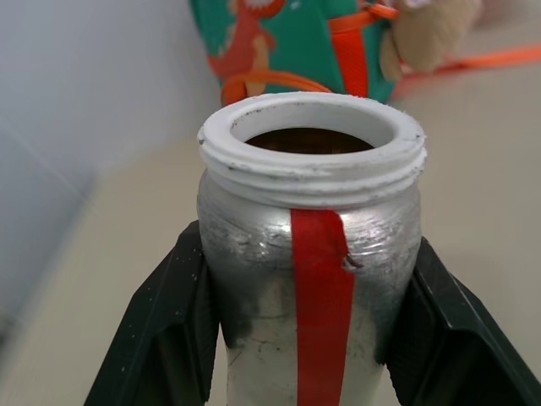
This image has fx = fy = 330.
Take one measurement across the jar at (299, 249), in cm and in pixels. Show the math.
Actual size ≈ 4.2 cm
Edge pixels: (204, 249), (418, 249)
Size in the image = 418 − 204 = 214 px
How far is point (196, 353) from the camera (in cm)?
6.3
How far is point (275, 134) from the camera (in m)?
0.078
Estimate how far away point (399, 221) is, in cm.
6.0
